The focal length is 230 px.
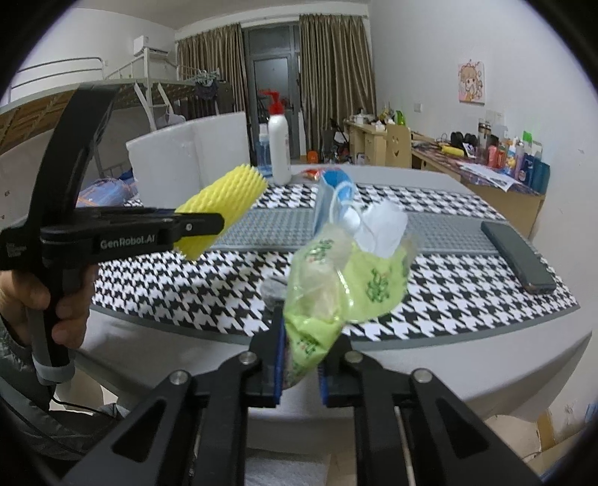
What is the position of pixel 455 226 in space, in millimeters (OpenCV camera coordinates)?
(233, -42, 284)

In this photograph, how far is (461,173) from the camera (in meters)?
0.558

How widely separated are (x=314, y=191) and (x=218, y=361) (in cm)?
33.3

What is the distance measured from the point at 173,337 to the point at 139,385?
2.13 inches

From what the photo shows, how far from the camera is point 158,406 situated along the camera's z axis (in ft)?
0.163

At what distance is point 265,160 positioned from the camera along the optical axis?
46.3 cm

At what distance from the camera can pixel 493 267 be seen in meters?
0.207

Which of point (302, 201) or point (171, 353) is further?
point (302, 201)

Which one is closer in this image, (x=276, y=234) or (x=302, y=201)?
(x=276, y=234)

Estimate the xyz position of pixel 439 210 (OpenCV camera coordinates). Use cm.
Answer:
(23.6, -7.5, 33.1)

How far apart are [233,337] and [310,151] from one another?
3604mm

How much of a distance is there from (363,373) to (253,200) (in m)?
0.166

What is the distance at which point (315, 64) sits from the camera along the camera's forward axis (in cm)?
255.5

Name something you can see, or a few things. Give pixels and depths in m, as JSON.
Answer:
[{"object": "green tissue pack", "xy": [336, 284], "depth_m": 0.082}]

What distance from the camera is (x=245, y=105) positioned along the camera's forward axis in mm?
2997

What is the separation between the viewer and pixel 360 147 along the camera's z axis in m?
2.288

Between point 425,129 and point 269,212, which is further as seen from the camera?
point 425,129

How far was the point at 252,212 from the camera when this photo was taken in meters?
0.342
